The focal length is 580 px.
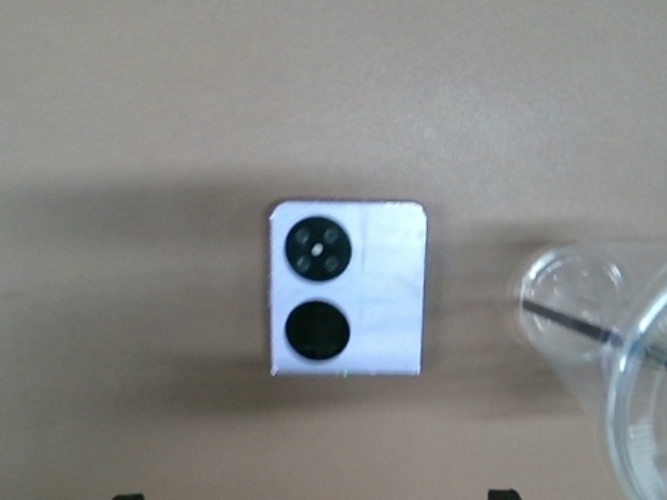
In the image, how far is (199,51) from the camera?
28.3 cm

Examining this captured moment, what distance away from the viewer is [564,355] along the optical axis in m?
0.300

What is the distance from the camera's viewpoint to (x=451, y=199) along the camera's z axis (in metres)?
0.292

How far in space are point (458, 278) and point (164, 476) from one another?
0.189 m

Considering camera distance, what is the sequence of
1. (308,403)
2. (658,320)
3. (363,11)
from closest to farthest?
(658,320) < (363,11) < (308,403)

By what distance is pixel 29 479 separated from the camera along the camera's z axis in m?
0.305

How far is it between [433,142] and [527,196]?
55mm

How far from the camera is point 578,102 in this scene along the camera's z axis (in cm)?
28.6

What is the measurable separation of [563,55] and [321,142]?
125 millimetres

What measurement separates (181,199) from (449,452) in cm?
19.4

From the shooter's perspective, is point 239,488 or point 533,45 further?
point 239,488

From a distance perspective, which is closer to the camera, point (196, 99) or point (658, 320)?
point (658, 320)

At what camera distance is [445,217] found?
29.3cm

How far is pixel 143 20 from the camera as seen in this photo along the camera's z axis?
0.923ft

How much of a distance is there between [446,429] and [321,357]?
83 millimetres

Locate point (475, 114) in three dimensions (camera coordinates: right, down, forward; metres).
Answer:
(0.070, -0.067, 0.287)

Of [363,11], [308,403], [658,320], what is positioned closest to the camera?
[658,320]

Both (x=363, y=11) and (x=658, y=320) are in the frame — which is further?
(x=363, y=11)

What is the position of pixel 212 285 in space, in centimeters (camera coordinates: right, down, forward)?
(-6.1, 1.9, 29.5)

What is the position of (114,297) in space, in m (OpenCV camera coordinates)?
(-0.111, 0.025, 0.295)

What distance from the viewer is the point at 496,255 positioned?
0.967 feet

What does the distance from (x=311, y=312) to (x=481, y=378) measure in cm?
9.9

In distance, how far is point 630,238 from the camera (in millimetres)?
294
